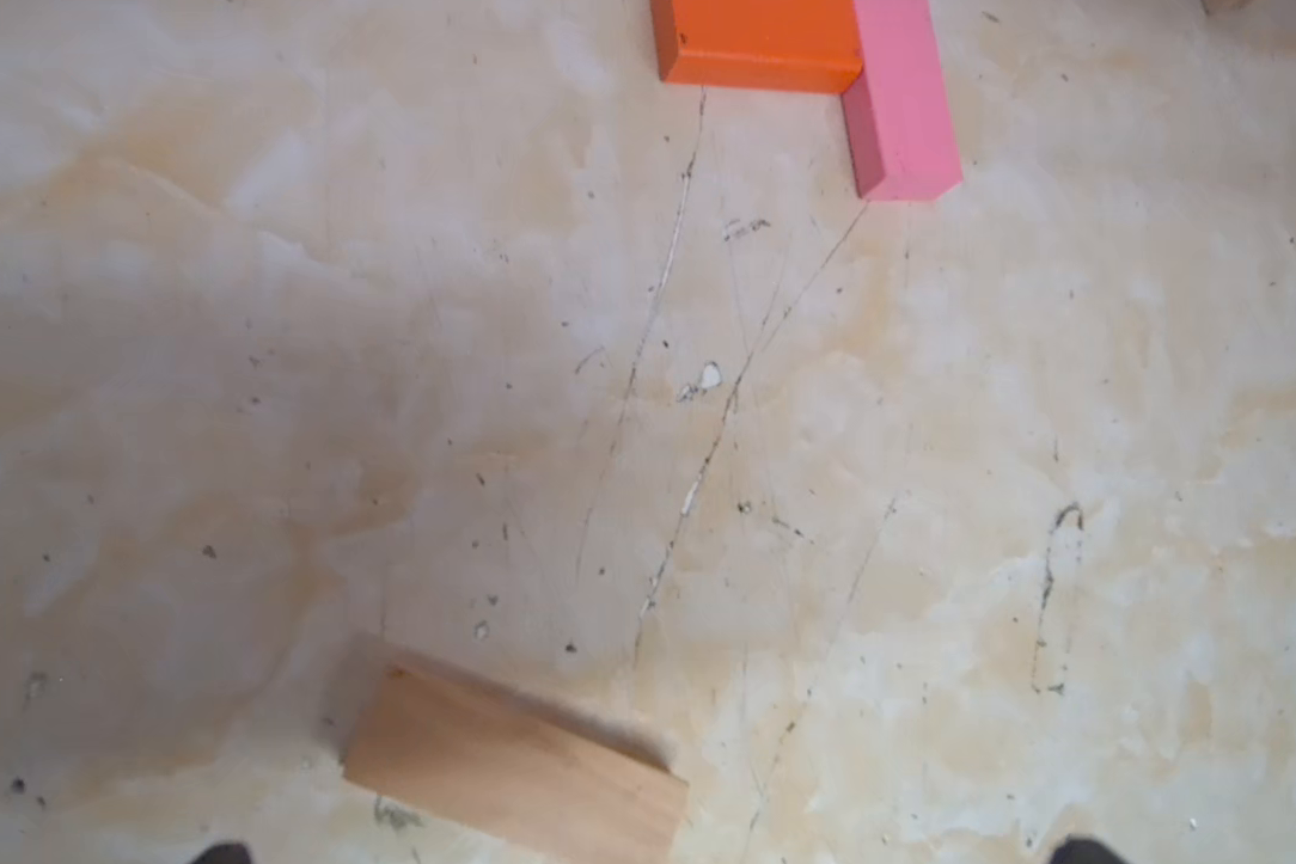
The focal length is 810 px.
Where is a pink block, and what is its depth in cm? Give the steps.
Pixel: (893, 104)
Endpoints: (843, 101), (945, 83)
Size in the image = sqrt((945 - 843)^2 + (101 - 83)^2) = 104 px
Actual size ≈ 3.3 cm
Distance from the camera = focal length * actual size / size in the image = 810 * 3.3 / 104 = 25.7 cm
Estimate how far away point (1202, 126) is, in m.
0.31
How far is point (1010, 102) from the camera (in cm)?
28.0
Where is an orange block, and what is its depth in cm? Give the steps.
Pixel: (743, 25)
Endpoints: (653, 19), (858, 33)
Size in the image = sqrt((858 - 653)^2 + (33 - 19)^2) = 205 px
Actual size ≈ 6.3 cm
Distance from the camera = focal length * actual size / size in the image = 810 * 6.3 / 205 = 24.9 cm
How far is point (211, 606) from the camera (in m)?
0.18
